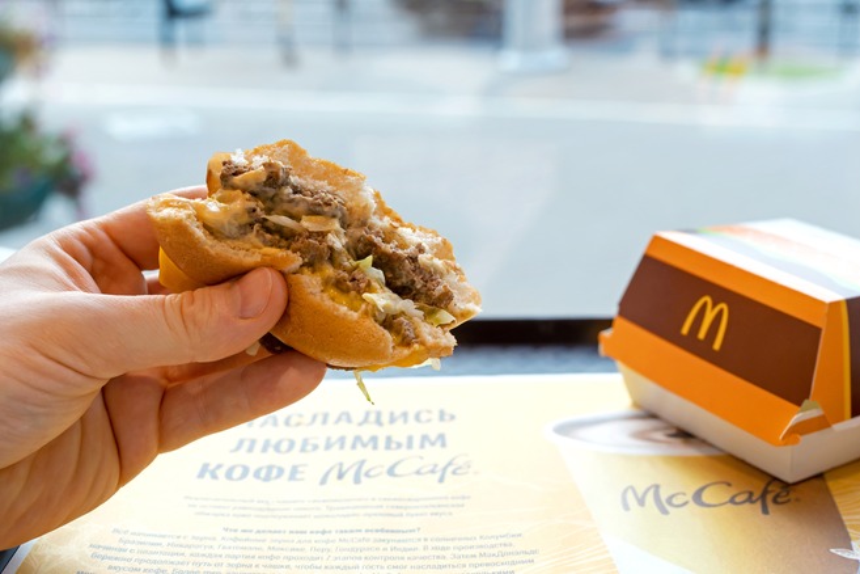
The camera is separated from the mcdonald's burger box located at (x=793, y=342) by 49.4 cm.
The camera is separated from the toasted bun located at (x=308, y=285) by 44.1 cm.
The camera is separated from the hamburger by 44.9 cm.
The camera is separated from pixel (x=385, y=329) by 45.3 cm.
